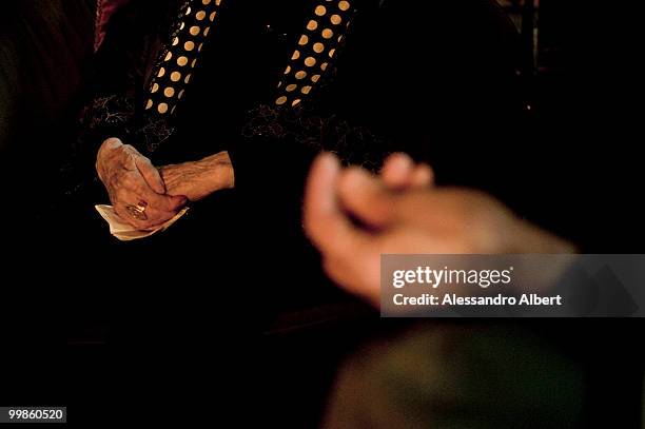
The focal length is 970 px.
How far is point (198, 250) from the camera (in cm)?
123.5
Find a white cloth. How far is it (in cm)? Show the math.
Position in the image: (129, 229)
Edge pixels: (101, 216), (174, 222)
Apparent size = sqrt((174 - 101)^2 + (222 - 216)^2) = 73 px
Real size ≈ 9.5 cm
Distance = focal length * real size / apparent size = 970 * 9.5 / 73 = 126.2 cm
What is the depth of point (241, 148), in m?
1.28
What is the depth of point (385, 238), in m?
1.28
